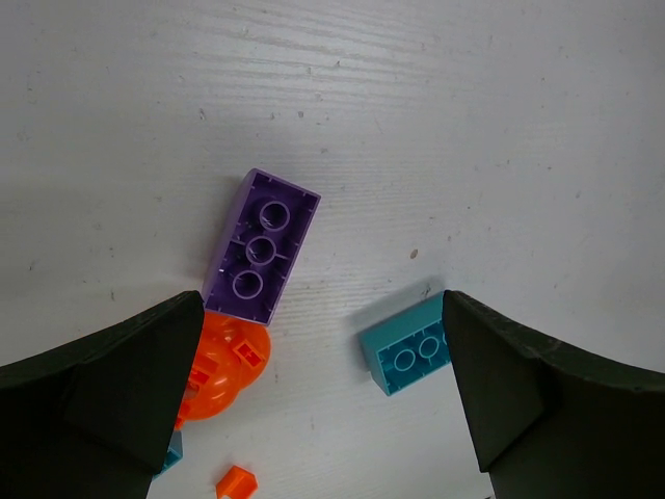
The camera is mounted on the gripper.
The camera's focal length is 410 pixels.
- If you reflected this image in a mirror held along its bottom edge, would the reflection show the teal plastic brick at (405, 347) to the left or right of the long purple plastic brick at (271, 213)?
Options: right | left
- right
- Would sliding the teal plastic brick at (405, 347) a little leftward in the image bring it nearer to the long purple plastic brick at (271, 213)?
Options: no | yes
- yes
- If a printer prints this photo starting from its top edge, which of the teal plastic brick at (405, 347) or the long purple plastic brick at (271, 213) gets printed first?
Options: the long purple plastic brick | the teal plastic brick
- the long purple plastic brick
